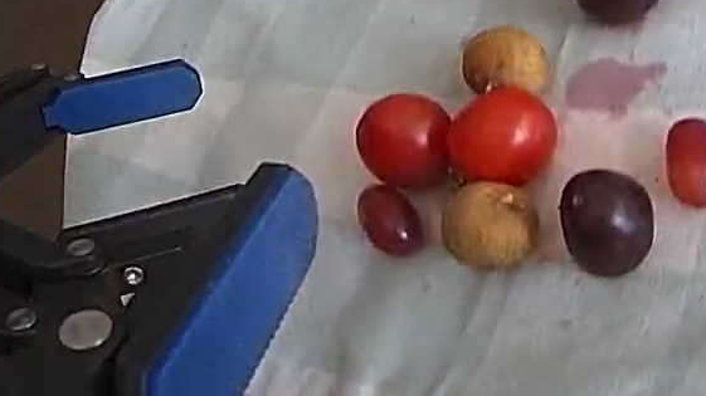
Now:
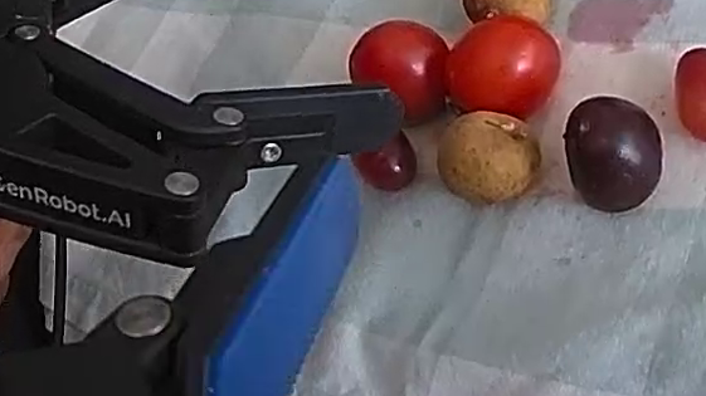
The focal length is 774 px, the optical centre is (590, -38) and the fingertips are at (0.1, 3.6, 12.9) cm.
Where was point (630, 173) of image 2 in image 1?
[622, 241]
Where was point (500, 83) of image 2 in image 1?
[499, 154]
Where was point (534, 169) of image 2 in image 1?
[532, 237]
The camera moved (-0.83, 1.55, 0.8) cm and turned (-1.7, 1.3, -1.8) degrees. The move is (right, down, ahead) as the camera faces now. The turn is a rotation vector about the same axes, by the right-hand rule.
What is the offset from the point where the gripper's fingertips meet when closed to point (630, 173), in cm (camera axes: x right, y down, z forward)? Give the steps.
In image 1: (622, 241)
Lens distortion: too large to triangulate
Depth by eye ≈ 18.7 cm
Right of the camera ≈ 1.0 cm
Down from the camera ≈ 5.3 cm
Offset = (right, down, depth) − fingertips = (1.0, 5.3, 18.7) − (0.1, 3.6, 12.9) = (0.9, 1.7, 5.8) cm
If I closed now, would that point be between the fingertips? no
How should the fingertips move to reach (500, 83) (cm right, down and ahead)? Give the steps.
In image 1: (499, 154)
Lens distortion: too large to triangulate
Depth by eye ≈ 21.5 cm
Right of the camera = (x − centre x) × depth ÷ focal length = (500 − 590) × 21.5 ÷ 774 = -2.5 cm
Down from the camera = (y − centre y) × depth ÷ focal length = (83 − (-38)) × 21.5 ÷ 774 = 3.4 cm
Offset = (right, down, depth) − fingertips = (-2.5, 3.4, 21.5) − (0.1, 3.6, 12.9) = (-2.6, -0.2, 8.6) cm
If I closed now, would that point be between the fingertips? no
